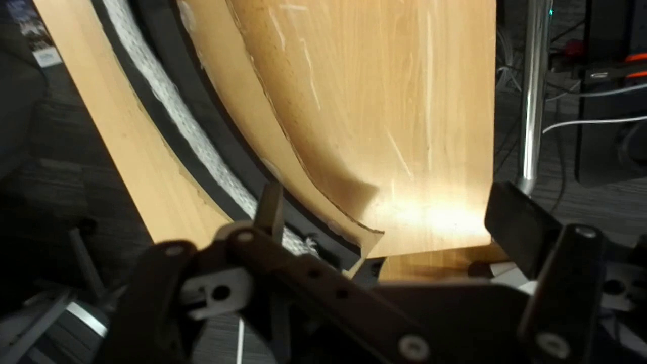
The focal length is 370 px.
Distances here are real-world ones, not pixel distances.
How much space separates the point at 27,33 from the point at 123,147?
116.4 cm

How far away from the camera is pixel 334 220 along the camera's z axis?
41.5 cm

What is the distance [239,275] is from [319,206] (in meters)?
0.302

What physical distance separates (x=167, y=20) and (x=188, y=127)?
94mm

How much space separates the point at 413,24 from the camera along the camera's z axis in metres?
0.372

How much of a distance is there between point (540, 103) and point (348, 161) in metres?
0.235

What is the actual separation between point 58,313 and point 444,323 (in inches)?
69.52

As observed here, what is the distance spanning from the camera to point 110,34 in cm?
32.1

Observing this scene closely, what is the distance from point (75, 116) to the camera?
4.496 ft

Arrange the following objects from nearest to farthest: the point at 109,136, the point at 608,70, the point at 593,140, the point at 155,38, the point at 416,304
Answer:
the point at 416,304 → the point at 155,38 → the point at 109,136 → the point at 608,70 → the point at 593,140

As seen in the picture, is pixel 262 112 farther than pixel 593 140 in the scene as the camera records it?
No

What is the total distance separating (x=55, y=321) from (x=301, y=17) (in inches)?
65.67

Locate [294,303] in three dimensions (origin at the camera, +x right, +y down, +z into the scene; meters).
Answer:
(-0.008, 0.030, 0.090)

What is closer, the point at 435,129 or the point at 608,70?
the point at 435,129

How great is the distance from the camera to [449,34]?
1.232 feet

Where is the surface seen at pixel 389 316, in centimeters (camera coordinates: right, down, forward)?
(1.3, 2.9, 7.7)

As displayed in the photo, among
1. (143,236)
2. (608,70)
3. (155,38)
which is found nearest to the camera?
(155,38)

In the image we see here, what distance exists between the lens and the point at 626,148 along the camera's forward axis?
56.9 cm

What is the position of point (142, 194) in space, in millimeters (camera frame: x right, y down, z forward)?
(-237, 21, 473)

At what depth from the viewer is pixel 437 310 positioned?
88 millimetres

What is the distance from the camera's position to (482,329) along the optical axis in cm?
8.2

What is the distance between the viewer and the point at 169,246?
108 mm

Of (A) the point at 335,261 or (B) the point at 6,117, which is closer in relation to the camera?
(A) the point at 335,261
